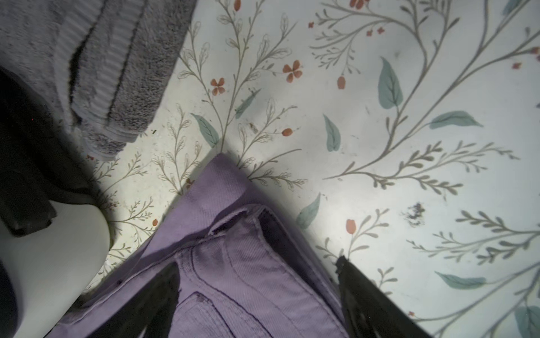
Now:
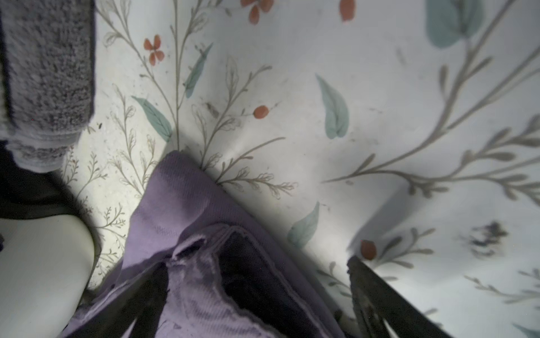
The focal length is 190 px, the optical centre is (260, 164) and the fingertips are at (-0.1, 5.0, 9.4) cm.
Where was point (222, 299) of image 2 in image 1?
[264, 243]
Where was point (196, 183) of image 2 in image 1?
[238, 175]
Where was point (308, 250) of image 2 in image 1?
[311, 229]
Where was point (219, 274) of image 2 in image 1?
[261, 229]
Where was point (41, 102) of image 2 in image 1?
[131, 109]
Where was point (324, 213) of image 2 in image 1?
[323, 201]
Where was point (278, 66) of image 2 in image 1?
[301, 107]
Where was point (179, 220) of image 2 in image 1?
[221, 202]
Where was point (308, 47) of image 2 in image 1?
[320, 99]
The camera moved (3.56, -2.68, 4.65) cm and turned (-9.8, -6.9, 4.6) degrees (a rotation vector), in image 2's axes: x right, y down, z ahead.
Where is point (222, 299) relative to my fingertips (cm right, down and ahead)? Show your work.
In image 1: (264, 243)
Lens distortion: small
With the camera's turn undone = (264, 243) rotated by (9.8, 6.9, -4.6) degrees = (291, 206)
Parallax in y = 206 - 299 = -93 px
Pixels from centre = 206 - 164 = 42 px
Depth = (focal length * move down - pixels from centre * move ahead) / parallax = (190 * (-2.68) - 42 * 4.65) / (-93) = (-509.2 - 195.3) / (-93) = -704.5 / (-93) = 7.6 cm
Right of the camera: about -1.5 cm
Down from the camera: about 5.1 cm
From the fingertips = (right, down, depth) - fingertips = (-1.5, 5.1, 7.6) - (-0.1, 5.0, 9.4) = (-1.4, 0.1, -1.8) cm
If I closed now, would that point be between the fingertips? yes
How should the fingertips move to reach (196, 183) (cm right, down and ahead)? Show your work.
In image 1: (238, 175)
Lens distortion: small
With the camera's turn undone = (238, 175) rotated by (9.8, 6.9, -4.6) degrees = (261, 143)
Parallax in x = 261 - 196 = 65 px
Pixels from centre = 261 - 260 = 1 px
Depth = (focal length * move right - pixels from centre * move ahead) / parallax = (190 * 3.56 - 1 * 4.65) / 65 = (676.4 - 4.65) / 65 = 671.75 / 65 = 10.3 cm
Right of the camera = (x - centre x) * depth / focal length = (196 - 260) * 10.3 / 190 = -3.5 cm
Down from the camera = (y - centre y) * depth / focal length = (183 - 164) * 10.3 / 190 = 1.0 cm
From the fingertips = (right, down, depth) - fingertips = (-3.5, 1.0, 10.3) - (-0.1, 5.0, 9.4) = (-3.4, -4.0, 0.9) cm
If I closed now, would that point be between the fingertips? no
